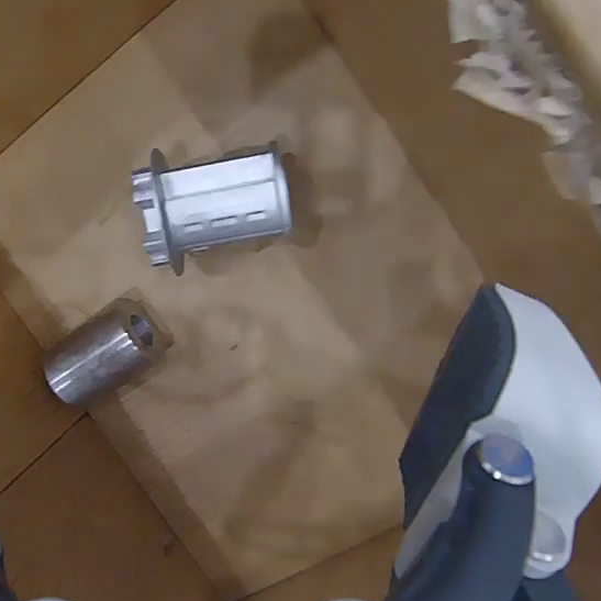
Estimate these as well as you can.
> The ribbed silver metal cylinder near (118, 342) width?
3.4 cm
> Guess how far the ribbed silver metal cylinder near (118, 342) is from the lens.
25.1 cm
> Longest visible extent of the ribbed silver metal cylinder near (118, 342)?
5.7 cm
